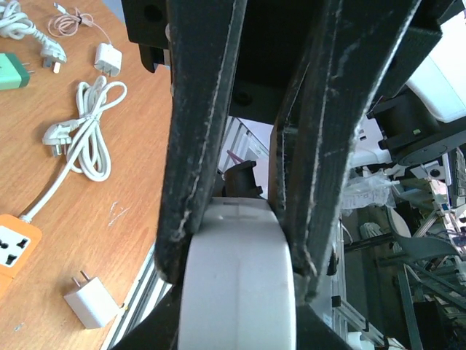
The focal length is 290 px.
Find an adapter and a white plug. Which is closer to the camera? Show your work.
Adapter: pixel (15, 76), depth ≈ 37.3 cm
White plug: pixel (92, 304), depth ≈ 31.9 cm
Depths: 31.9 < 37.3
Closer: white plug
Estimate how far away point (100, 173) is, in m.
0.419
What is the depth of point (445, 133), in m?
0.328
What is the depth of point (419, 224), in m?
3.632
